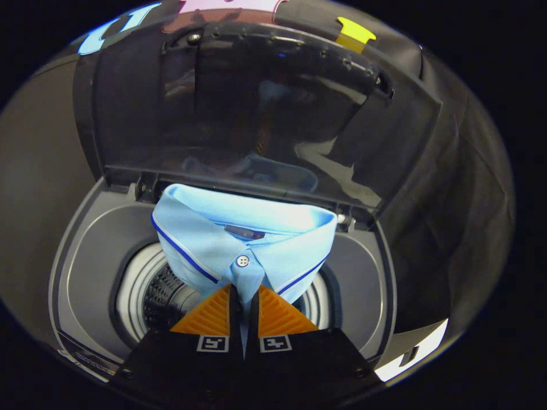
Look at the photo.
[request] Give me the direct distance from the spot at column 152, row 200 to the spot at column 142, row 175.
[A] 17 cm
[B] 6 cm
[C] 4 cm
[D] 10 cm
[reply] C
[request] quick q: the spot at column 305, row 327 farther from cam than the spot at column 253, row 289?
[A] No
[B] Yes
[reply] A
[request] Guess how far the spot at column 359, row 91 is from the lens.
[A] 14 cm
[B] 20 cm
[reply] A
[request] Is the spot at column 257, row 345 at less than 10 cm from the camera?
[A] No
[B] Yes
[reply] B
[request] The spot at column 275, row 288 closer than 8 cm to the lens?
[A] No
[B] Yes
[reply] A
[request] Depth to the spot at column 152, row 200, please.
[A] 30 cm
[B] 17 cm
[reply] B
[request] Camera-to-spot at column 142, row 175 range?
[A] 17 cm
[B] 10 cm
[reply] A
